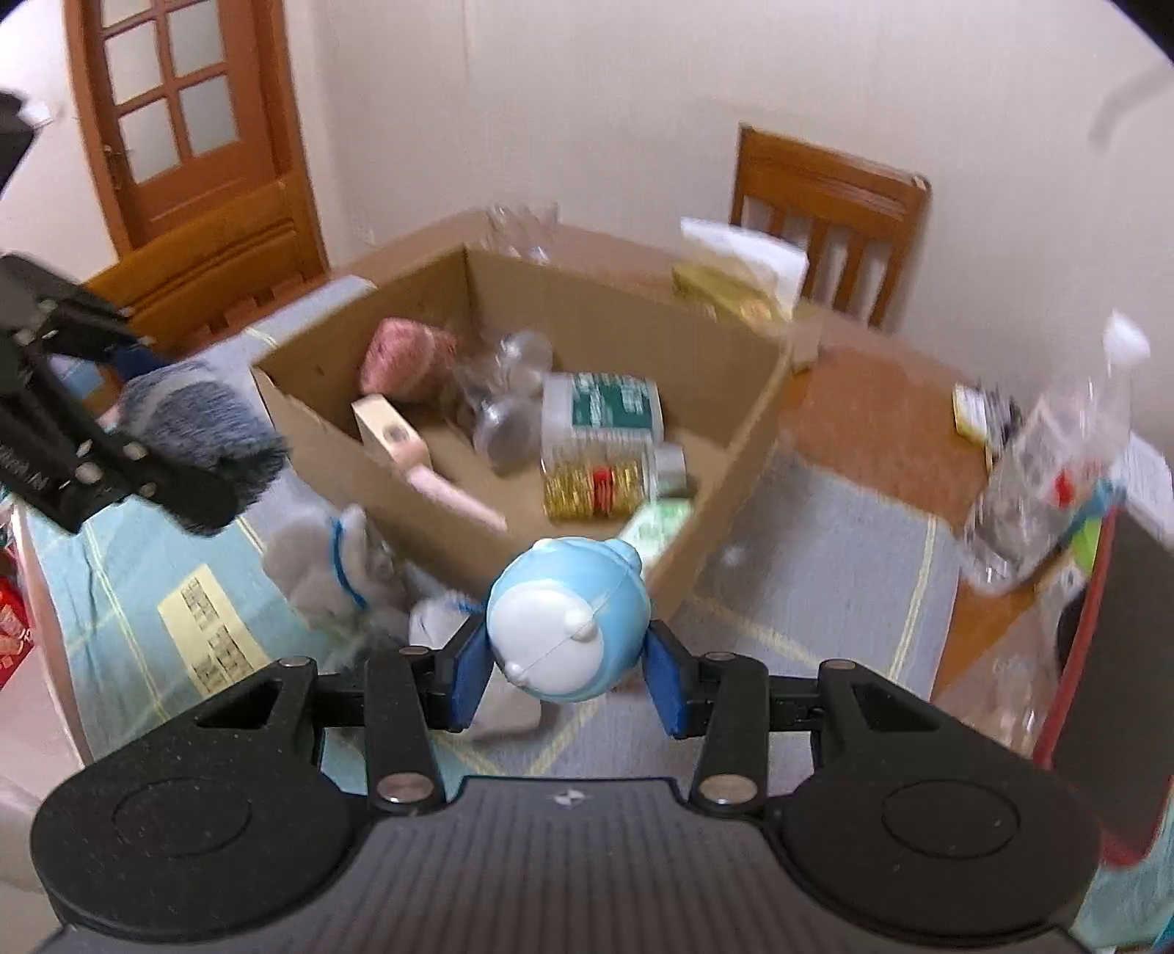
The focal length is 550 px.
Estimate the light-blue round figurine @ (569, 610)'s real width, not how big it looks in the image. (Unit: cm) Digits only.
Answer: 3.6
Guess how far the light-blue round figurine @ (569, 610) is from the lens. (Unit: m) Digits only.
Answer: 0.110
